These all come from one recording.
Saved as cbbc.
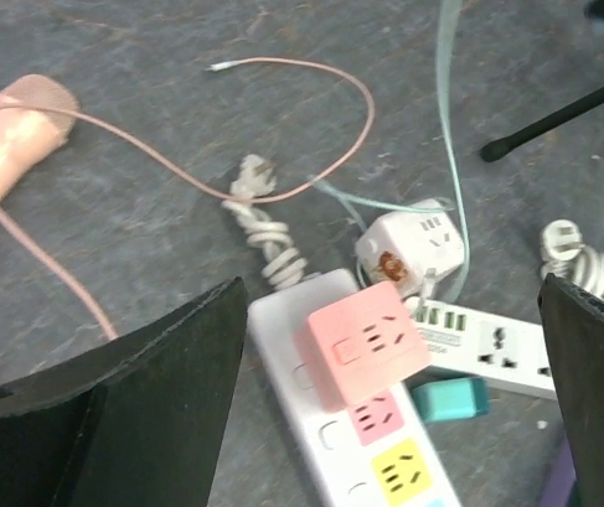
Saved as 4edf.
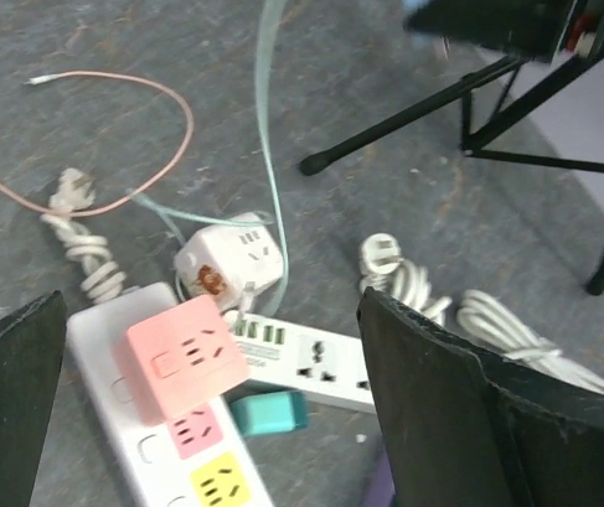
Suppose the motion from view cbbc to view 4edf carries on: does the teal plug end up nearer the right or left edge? left
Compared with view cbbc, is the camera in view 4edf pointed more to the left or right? right
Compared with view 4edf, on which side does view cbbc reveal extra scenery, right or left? left
